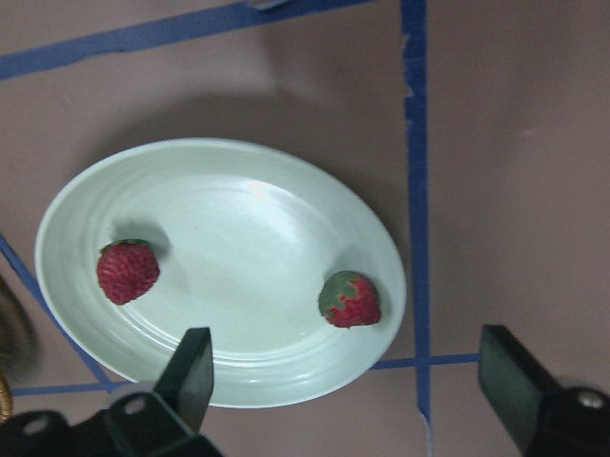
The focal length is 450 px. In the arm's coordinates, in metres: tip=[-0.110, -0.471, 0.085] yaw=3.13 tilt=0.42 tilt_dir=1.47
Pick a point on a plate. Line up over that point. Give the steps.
Plate: pixel (249, 228)
Spot straight below the gripper: (344, 220)
Gap right in the image ≈ -0.049 m
Gap up in the image ≈ -0.011 m
Image right, in the arm's axes = (cos(yaw), sin(yaw)) = (cos(3.13), sin(3.13)) = (-1.000, 0.012)
Image up, in the arm's axes = (-sin(yaw), cos(yaw)) = (-0.012, -1.000)
Move = gap right × image right + gap up × image up = -0.049 × (-1.000, 0.012) + (-0.011) × (-0.012, -1.000) = (0.049, 0.010) m
Target = tip + move = (-0.110, -0.471) + (0.049, 0.010) = (-0.061, -0.461) m
Length of the move = √(0.049² + 0.010²) = 0.050 m
Lined up to begin with (within 0.02 m)? 0.050 ≥ 0.02, so no
